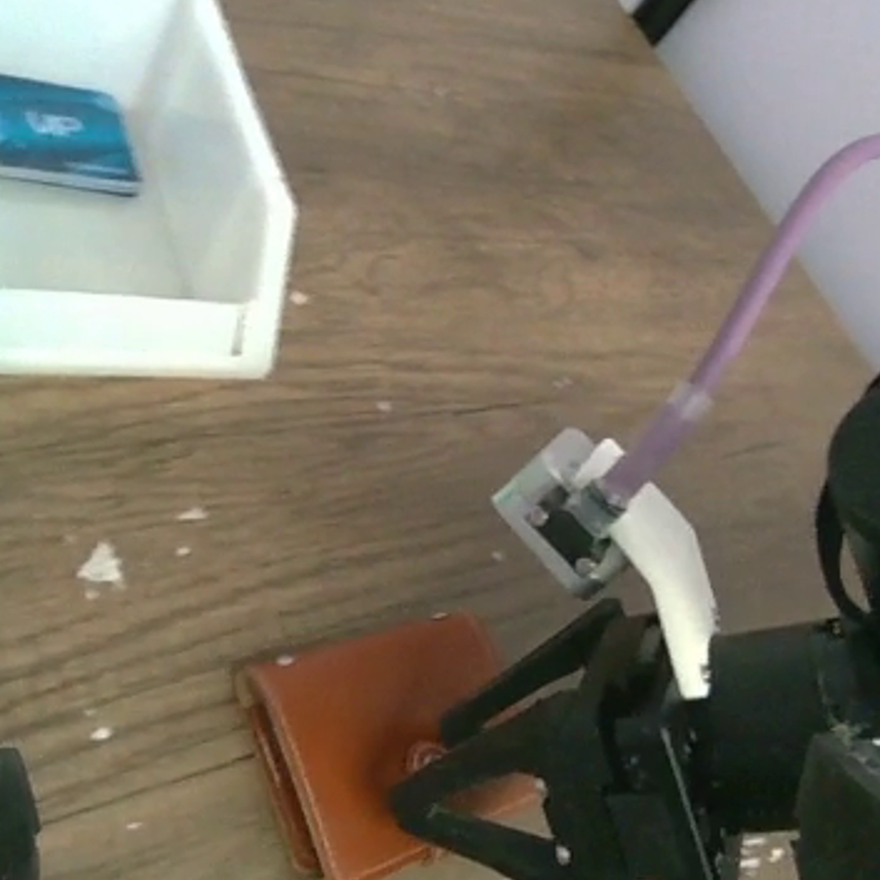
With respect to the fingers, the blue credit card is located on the left.
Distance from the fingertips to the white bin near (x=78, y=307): 11.1 inches.
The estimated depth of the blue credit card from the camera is 16.7 inches.
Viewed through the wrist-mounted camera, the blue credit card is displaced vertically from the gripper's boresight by 0.7 inches up.
